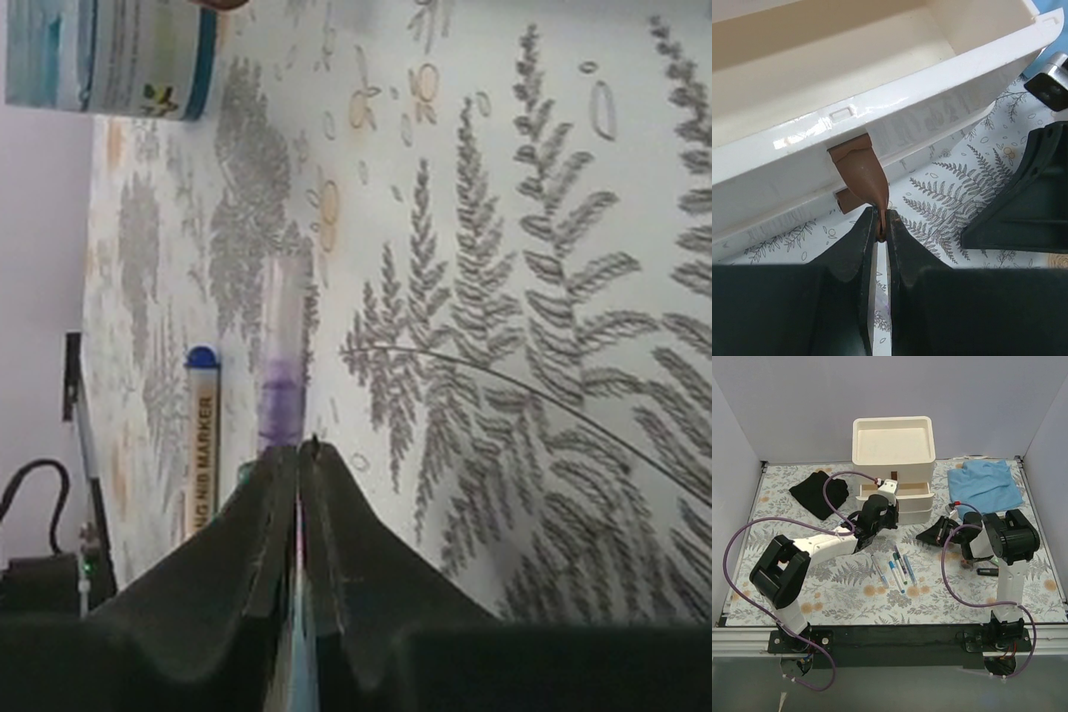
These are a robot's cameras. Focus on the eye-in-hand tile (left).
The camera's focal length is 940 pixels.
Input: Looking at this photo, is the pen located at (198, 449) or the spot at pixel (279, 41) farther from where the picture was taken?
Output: The pen located at (198, 449) is farther.
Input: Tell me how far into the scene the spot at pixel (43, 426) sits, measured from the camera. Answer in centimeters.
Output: It's roughly 88.7 cm from the lens.
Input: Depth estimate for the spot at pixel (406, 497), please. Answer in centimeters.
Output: About 17.4 cm from the camera.
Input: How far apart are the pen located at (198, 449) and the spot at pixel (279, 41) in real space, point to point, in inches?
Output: Approximately 5.3 in.
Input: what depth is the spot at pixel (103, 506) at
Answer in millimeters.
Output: About 637 mm from the camera.
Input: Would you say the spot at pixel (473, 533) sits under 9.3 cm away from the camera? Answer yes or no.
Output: No
